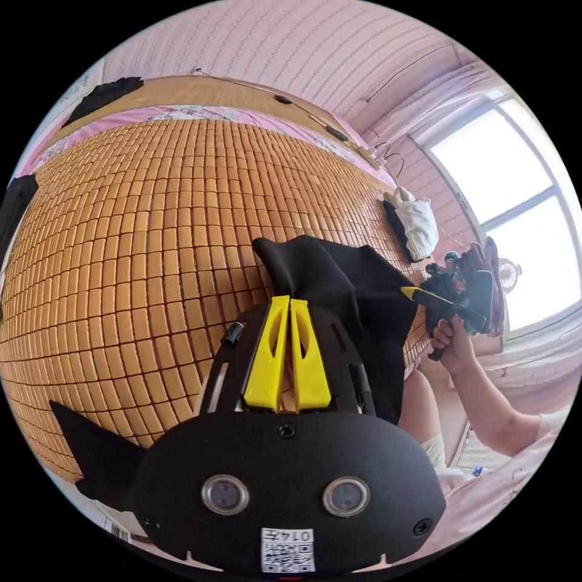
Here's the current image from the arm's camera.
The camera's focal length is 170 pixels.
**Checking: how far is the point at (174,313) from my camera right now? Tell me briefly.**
Around 7.7 in.

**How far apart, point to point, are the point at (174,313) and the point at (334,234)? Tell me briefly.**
Roughly 15.1 in.

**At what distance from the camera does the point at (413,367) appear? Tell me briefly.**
The depth is 19.0 in.

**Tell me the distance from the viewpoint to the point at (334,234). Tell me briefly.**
Maybe 16.1 in.

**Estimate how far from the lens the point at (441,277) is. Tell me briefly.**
Approximately 22.8 in.

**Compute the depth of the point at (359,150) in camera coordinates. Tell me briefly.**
About 33.3 in from the camera.

